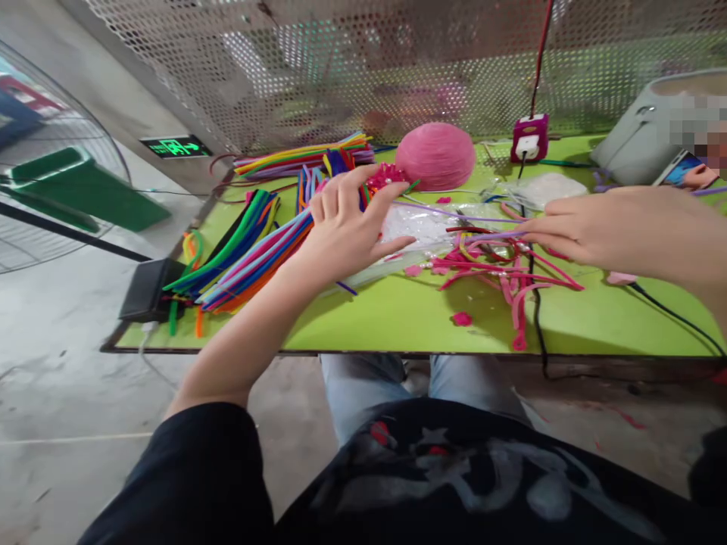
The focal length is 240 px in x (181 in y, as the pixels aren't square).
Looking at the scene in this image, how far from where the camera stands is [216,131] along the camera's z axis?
589 millimetres

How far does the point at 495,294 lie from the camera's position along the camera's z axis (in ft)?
1.036

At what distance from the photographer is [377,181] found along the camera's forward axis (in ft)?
1.499

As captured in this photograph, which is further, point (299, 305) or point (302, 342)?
point (302, 342)

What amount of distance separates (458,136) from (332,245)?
382 millimetres

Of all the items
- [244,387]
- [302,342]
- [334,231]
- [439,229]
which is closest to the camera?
[334,231]

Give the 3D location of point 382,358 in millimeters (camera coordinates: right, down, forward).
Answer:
(63, 358, 741)

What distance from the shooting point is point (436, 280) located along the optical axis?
348 mm

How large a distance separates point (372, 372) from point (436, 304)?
371 mm

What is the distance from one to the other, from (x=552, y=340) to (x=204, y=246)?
61.6 cm

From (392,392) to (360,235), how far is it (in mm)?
527

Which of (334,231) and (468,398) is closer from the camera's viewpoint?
(334,231)

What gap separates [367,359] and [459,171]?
0.603 m

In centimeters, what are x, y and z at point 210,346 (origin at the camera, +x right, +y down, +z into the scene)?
(-15.2, 9.9, 26.4)

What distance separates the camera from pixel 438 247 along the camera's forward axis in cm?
37.7

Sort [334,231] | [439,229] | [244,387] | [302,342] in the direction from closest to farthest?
[334,231] < [244,387] < [302,342] < [439,229]

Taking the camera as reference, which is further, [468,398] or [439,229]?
[468,398]

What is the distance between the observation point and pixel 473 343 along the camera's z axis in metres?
0.287

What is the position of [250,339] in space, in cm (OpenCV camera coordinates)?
(-10.6, 8.5, 24.5)

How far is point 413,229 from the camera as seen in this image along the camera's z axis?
404 millimetres

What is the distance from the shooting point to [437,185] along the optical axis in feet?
1.457

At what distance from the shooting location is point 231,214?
0.564 metres

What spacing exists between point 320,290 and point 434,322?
166 mm
